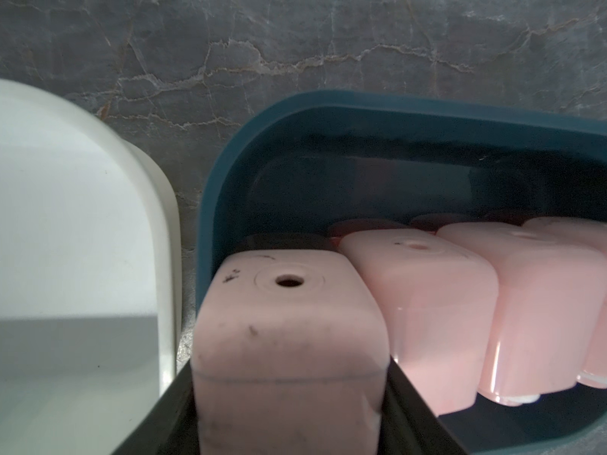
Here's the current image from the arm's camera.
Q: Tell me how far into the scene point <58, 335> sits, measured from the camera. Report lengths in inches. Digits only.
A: 5.7
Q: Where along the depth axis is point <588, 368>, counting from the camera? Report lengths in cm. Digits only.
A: 13.1
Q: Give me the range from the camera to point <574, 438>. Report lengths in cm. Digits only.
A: 16.0
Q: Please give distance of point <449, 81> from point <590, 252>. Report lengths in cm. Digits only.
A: 11.5
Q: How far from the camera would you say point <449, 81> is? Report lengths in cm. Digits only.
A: 16.9
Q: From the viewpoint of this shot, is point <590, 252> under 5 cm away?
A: nope
